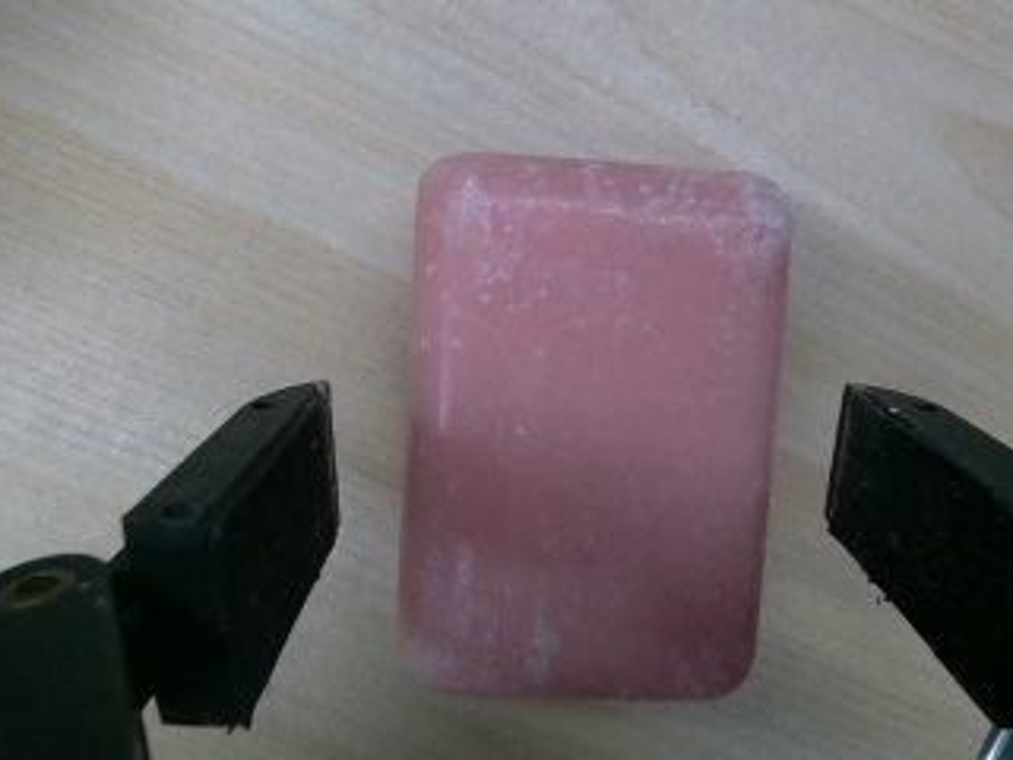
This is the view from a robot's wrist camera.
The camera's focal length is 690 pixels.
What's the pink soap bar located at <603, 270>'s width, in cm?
Approximately 4.9 centimeters.
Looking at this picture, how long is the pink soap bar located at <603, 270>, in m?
Estimated 0.074 meters.
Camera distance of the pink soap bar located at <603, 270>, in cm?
About 9.1 centimeters.
